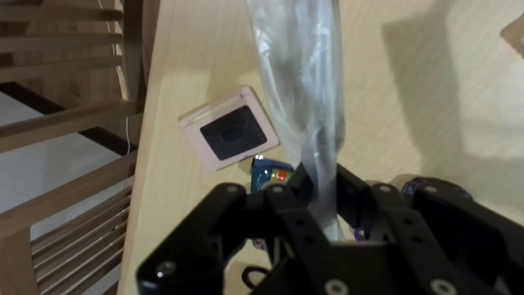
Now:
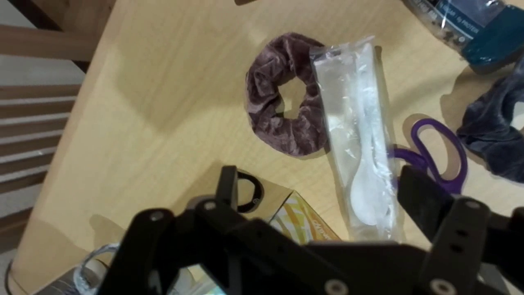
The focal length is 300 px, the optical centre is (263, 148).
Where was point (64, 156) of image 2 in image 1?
[127, 270]
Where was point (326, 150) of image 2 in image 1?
hidden
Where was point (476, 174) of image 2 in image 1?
hidden
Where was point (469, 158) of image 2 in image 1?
hidden
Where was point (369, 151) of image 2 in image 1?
hidden
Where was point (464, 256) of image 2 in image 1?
on the gripper
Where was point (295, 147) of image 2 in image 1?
hidden
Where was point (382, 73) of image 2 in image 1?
hidden
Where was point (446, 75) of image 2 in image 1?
hidden
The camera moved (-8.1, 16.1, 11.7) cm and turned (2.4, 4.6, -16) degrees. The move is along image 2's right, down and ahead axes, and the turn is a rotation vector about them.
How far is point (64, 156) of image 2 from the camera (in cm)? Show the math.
In image 1: (127, 270)
Lens distortion: small
With the camera's turn undone = (127, 270) rotated by (-2.4, -4.6, 16) degrees = (62, 242)
Shift in y = 242 - 156 = 86 px
Pixels from centre = 242 - 148 = 94 px
Depth = (focal length · move down - pixels from centre · move ahead) / shift = (300 · 16.1 - 94 · 11.7) / 86 = (4830 - 1099.8) / 86 = 3730.2 / 86 = 43.4 cm
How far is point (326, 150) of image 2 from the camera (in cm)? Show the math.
In image 1: hidden, so can't triangulate
Depth by eye ≈ 29.7 cm
